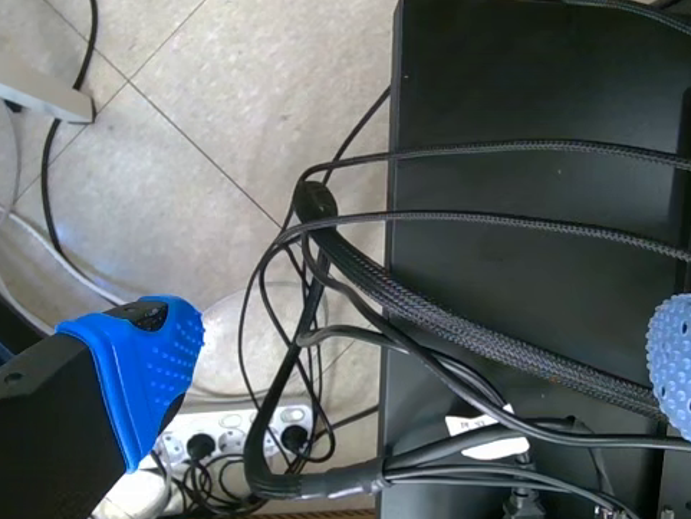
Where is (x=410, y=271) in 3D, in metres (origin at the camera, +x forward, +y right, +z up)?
(0.286, 0.033, -0.006)

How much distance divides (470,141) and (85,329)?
230 millimetres

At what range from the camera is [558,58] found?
0.28 m

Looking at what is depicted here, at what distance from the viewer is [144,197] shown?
724mm

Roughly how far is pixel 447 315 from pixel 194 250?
0.53 meters

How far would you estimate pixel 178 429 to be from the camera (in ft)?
2.45

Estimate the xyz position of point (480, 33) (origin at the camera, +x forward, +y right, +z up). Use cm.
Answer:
(27.4, 6.5, 10.8)

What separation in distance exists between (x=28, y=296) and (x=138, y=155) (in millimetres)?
223

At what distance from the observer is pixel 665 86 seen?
0.28 m

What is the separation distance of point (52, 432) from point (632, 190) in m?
0.29

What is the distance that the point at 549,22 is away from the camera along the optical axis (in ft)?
0.90

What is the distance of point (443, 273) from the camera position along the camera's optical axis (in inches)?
11.30

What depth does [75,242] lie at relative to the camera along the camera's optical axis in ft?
2.37

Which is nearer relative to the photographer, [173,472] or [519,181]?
[519,181]

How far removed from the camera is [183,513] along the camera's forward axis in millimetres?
766

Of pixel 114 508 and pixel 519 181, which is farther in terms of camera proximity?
pixel 114 508

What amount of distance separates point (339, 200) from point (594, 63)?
0.48m

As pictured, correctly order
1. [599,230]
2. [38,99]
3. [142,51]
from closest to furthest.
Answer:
1. [599,230]
2. [38,99]
3. [142,51]

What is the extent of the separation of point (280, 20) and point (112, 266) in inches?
14.50

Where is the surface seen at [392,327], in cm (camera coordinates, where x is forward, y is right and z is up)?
(28.1, 2.4, -3.4)

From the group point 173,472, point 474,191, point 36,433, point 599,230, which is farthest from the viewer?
point 173,472

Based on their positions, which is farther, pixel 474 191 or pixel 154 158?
pixel 154 158

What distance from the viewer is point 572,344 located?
0.30 m
